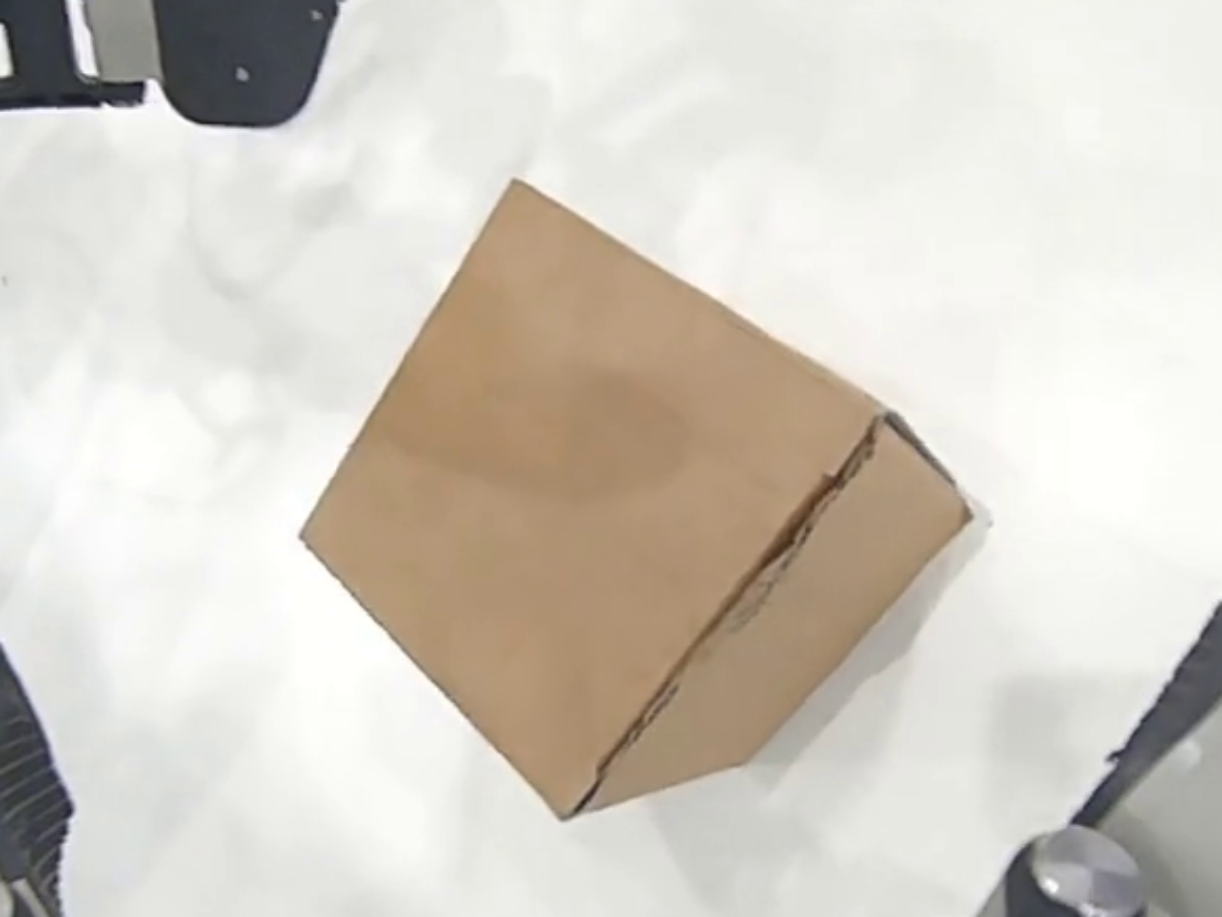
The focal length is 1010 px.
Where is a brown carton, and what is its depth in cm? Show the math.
Location: (619, 516)
Edge pixels: (440, 687), (759, 331)
Span in pixels = √((759 − 440)² + (687 − 331)²) = 478 px
True span ≈ 8.0 cm
Distance from the camera = focal length × true span / span in pixels = 1010 × 8.0 / 478 = 16.9 cm
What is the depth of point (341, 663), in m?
0.304
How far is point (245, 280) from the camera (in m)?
0.332
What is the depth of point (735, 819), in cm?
23.7
